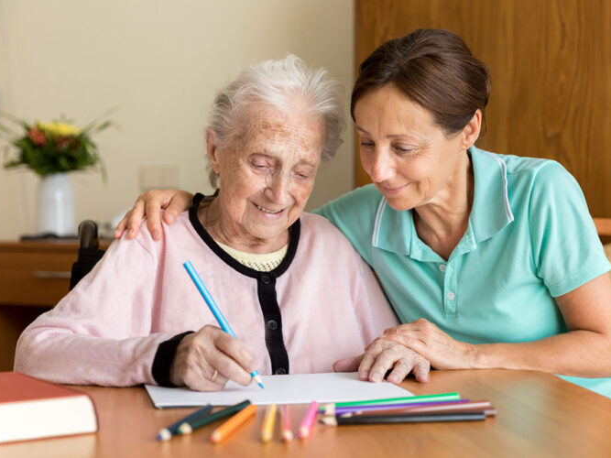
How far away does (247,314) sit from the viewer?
1.38 m

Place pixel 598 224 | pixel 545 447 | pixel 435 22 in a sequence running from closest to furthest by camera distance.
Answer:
1. pixel 545 447
2. pixel 598 224
3. pixel 435 22

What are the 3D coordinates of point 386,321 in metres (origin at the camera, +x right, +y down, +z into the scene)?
(0.16, 0.19, 1.52)

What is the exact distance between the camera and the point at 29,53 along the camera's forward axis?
11.2 feet

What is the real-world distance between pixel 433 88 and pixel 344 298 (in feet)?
1.49

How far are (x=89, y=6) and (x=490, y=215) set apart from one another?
246cm

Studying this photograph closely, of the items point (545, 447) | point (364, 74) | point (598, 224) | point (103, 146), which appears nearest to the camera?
point (545, 447)

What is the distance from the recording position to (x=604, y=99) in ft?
6.61

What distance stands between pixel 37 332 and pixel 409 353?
57 cm

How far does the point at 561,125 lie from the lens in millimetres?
2094

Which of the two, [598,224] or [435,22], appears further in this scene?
[435,22]

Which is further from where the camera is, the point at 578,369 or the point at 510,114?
the point at 510,114

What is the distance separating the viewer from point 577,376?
1.30 m

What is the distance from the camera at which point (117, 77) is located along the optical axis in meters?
3.24

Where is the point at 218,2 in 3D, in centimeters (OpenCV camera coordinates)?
(-35, -91, 301)

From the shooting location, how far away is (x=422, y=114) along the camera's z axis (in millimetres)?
1312

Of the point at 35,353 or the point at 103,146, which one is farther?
the point at 103,146

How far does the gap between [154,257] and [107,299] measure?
0.13 metres

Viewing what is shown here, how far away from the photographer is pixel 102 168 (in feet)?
10.6

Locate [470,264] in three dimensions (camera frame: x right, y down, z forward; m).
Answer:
(0.31, 0.07, 1.41)

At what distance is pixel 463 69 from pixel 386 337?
0.51 m

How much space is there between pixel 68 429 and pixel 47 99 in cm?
287

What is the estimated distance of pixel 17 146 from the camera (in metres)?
2.93
